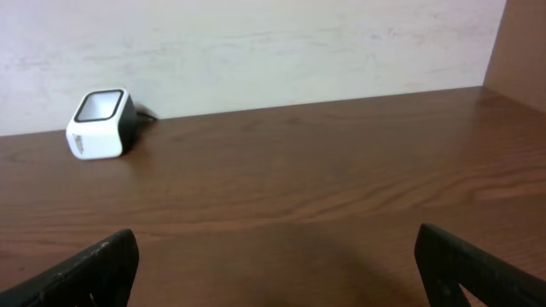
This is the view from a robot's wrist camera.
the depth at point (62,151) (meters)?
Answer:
In camera coordinates, point (62,151) has a depth of 0.512 meters.
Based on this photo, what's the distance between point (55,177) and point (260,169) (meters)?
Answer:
The vector from point (55,177) to point (260,169) has a length of 0.329 meters.
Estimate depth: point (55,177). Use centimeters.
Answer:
The z-distance from the camera to point (55,177) is 43.7 centimeters.
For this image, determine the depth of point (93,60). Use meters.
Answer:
Point (93,60) appears at a camera distance of 0.529 meters.
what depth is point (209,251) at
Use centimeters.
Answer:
From where the picture was taken, point (209,251) is about 29.4 centimeters away.
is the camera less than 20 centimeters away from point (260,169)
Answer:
No.
